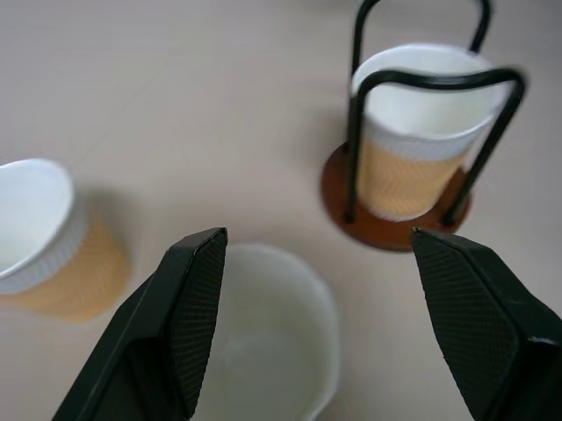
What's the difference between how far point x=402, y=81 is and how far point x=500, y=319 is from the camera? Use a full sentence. Point x=402, y=81 sits deeper in the scene than point x=500, y=319, by 8.6 cm.
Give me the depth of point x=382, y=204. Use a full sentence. Point x=382, y=204 sits 22.1 cm from the camera.
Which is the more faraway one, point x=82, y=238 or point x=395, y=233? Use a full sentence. Of point x=82, y=238 and point x=395, y=233, the one with the larger depth is point x=395, y=233.
